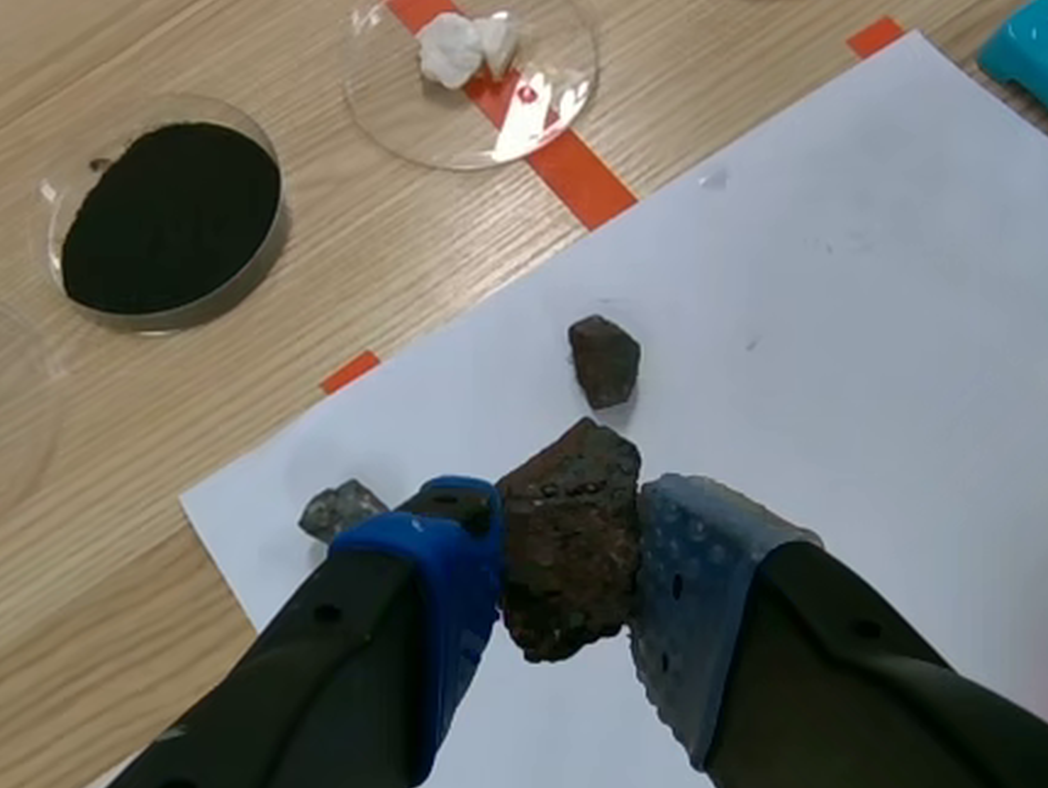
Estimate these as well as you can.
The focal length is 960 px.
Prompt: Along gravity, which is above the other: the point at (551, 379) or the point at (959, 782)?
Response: the point at (959, 782)

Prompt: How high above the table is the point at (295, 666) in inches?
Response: 7.1 inches

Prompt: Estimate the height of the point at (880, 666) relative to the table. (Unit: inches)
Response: 7.0 inches

